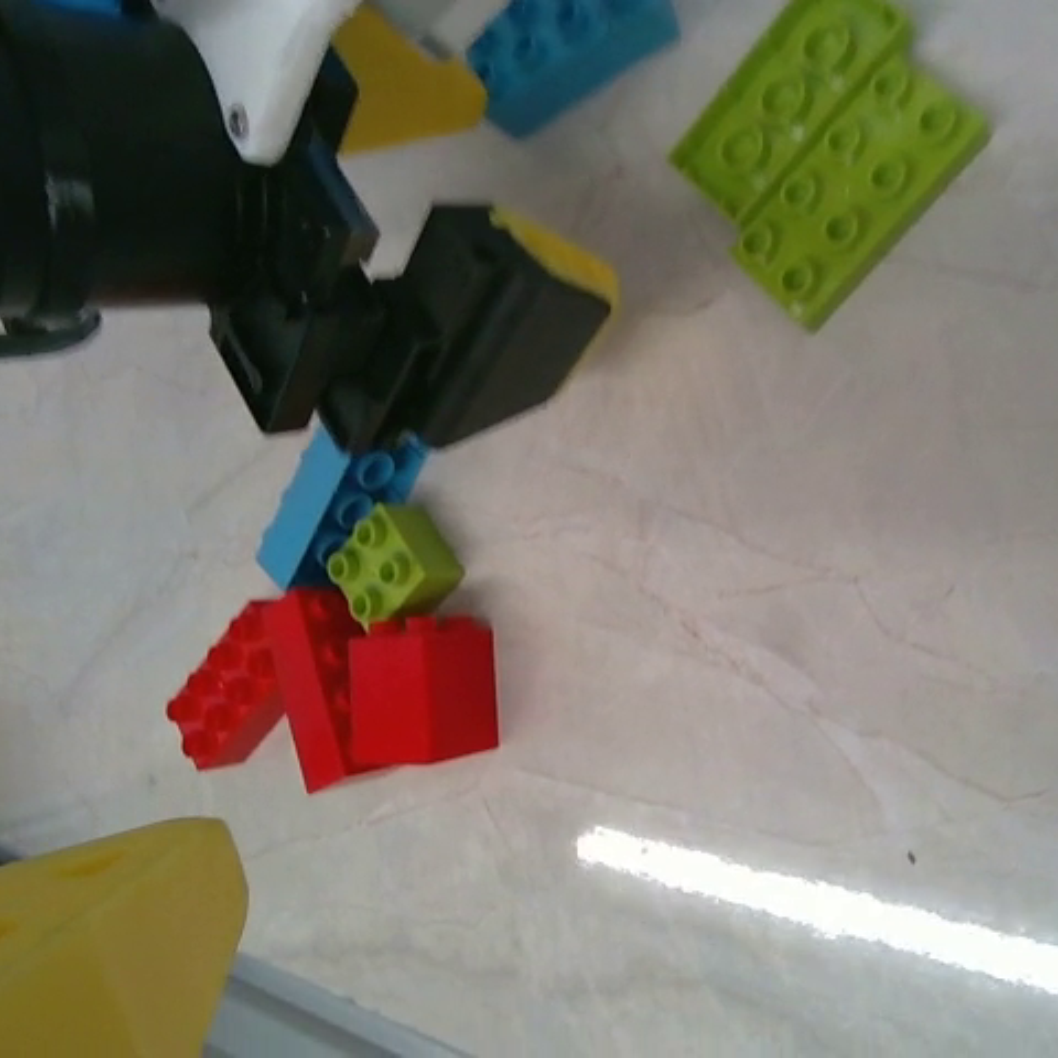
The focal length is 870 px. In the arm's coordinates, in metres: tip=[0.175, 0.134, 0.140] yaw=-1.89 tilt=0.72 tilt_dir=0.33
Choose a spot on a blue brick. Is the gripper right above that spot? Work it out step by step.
Blue brick: at (545, 54)
Where the gripper would land: (926, 719)
Gap right in the picture ≈ -0.097 m
Gap up in the picture ≈ 0.192 m
Picture right, in the arm's axes = (cos(yaw), sin(yaw)) = (cos(-1.89), sin(-1.89)) = (-0.314, -0.949)
Picture up, in the arm's axes = (-sin(yaw), cos(yaw)) = (0.949, -0.314)
Move = gap right × picture right + gap up × picture up = -0.097 × (-0.314, -0.949) + 0.192 × (0.949, -0.314) = (0.213, 0.032) m
New position = tip + move = (0.175, 0.134) + (0.213, 0.032) = (0.388, 0.166) m
Length of the move = √(0.213² + 0.032²) = 0.215 m
Lined up (within 0.02 m)? 0.215 ≥ 0.02, so no
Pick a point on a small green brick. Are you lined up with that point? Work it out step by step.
Small green brick: at (397, 567)
Where the gripper would land: (926, 719)
Gap right in the picture ≈ -0.154 m
Gap up in the picture ≈ 0.043 m
Picture right, in the arm's axes = (cos(yaw), sin(yaw)) = (cos(-1.89), sin(-1.89)) = (-0.314, -0.949)
Picture up, in the arm's axes = (-sin(yaw), cos(yaw)) = (0.949, -0.314)
Move = gap right × picture right + gap up × picture up = -0.154 × (-0.314, -0.949) + 0.043 × (0.949, -0.314) = (0.089, 0.133) m
New position = tip + move = (0.175, 0.134) + (0.089, 0.133) = (0.264, 0.267) m
Length of the move = √(0.089² + 0.133²) = 0.160 m
Lined up (within 0.02 m)? 0.160 ≥ 0.02, so no
